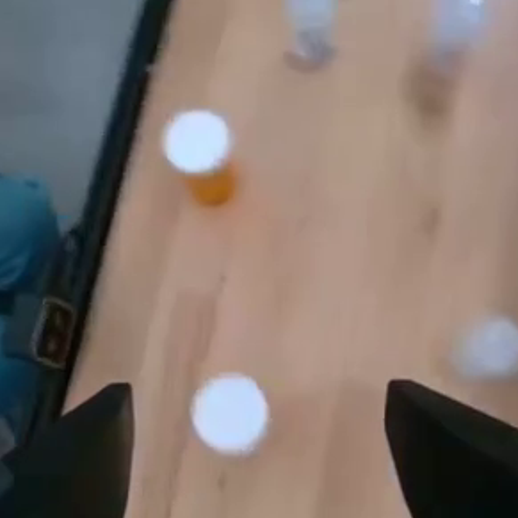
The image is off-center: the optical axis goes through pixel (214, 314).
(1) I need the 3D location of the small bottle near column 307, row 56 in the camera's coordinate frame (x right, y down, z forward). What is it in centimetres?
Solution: (7.4, -20.0, 45.3)
